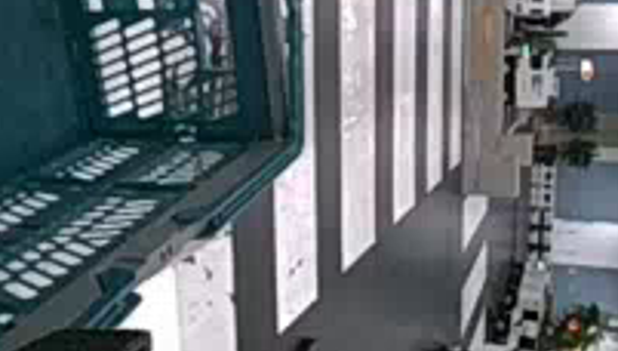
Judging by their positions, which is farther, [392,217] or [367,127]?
[392,217]

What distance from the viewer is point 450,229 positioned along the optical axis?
236.66 inches

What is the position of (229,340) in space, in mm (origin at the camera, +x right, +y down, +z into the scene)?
(-255, 545, 2287)

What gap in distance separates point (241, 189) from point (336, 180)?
9.144ft

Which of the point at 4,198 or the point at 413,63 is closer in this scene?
the point at 4,198

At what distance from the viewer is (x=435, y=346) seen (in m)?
5.708

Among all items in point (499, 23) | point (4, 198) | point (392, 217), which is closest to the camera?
point (4, 198)

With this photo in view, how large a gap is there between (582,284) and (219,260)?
43.071 ft

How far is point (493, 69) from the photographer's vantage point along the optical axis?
284.59 inches

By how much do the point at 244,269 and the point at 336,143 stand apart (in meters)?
0.973

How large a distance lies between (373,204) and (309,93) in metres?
1.128

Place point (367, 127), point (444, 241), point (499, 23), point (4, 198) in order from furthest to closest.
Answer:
point (499, 23) → point (444, 241) → point (367, 127) → point (4, 198)

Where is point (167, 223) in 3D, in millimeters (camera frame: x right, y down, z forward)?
(-67, 23, 339)

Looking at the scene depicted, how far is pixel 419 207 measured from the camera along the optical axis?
480.8 centimetres

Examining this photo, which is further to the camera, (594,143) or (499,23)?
(594,143)

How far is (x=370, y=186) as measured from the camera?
11.873 feet

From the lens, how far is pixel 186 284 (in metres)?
2.016

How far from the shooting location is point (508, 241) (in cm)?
1149.3

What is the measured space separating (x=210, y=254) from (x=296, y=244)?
26.68 inches

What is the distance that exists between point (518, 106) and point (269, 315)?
24.973 ft

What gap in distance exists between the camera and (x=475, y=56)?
6.606 m

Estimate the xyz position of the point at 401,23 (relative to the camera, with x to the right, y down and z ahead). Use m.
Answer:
(0.571, -0.936, 4.028)

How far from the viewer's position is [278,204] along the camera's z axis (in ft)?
8.438
